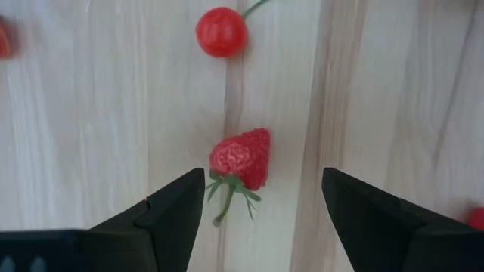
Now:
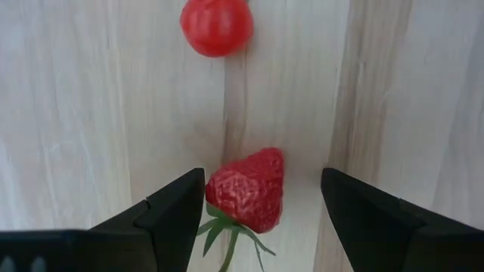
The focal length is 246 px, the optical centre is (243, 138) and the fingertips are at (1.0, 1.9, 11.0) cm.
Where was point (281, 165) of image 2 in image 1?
[268, 140]
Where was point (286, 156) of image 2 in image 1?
[272, 135]
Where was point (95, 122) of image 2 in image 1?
[123, 109]
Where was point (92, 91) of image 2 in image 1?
[123, 84]
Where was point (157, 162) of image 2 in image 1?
[170, 145]
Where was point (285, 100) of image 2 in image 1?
[272, 92]
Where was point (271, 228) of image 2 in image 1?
[259, 186]
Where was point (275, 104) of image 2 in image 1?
[264, 95]
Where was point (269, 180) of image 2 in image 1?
[258, 148]
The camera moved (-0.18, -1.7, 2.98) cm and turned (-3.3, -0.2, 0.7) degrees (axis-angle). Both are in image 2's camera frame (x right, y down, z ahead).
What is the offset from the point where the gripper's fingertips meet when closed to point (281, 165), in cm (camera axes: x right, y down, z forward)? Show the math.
Match in image 1: (268, 140)
Lens distortion: small
Without the rotation = (268, 140) rotated by (3.3, 0.2, -0.7) degrees = (269, 126)
Parallax in y = 126 − 165 = -39 px
Pixels from centre = 126 − 138 = -12 px
Depth = (focal length × move down − pixels from centre × move ahead) / parallax = (246 × (-1.7) − (-12) × 2.98) / (-39) = (-418.2 − (-35.76)) / (-39) = -382.44 / (-39) = 9.8 cm
Right of the camera = (x − centre x) × depth / focal length = (281 − 243) × 9.8 / 246 = 1.5 cm
Down from the camera = (y − centre y) × depth / focal length = (165 − 138) × 9.8 / 246 = 1.1 cm
Offset = (right, down, depth) − fingertips = (1.5, 1.1, 9.8) − (1.0, 1.9, 11.0) = (0.5, -0.8, -1.2) cm
Is that point where the fingertips would close? maybe
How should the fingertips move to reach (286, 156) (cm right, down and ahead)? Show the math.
Match in image 1: (272, 135)
Lens distortion: small
Without the rotation = (272, 135) rotated by (3.3, 0.2, -0.7) degrees = (273, 120)
Parallax in y = 120 − 156 = -36 px
Pixels from centre = 120 − 138 = -18 px
Depth = (focal length × move down − pixels from centre × move ahead) / parallax = (246 × (-1.7) − (-18) × 2.98) / (-36) = (-418.2 − (-53.64)) / (-36) = -364.56 / (-36) = 10.1 cm
Right of the camera = (x − centre x) × depth / focal length = (286 − 243) × 10.1 / 246 = 1.8 cm
Down from the camera = (y − centre y) × depth / focal length = (156 − 138) × 10.1 / 246 = 0.7 cm
Offset = (right, down, depth) − fingertips = (1.8, 0.7, 10.1) − (1.0, 1.9, 11.0) = (0.8, -1.2, -0.9) cm
Is that point where the fingertips would close? maybe
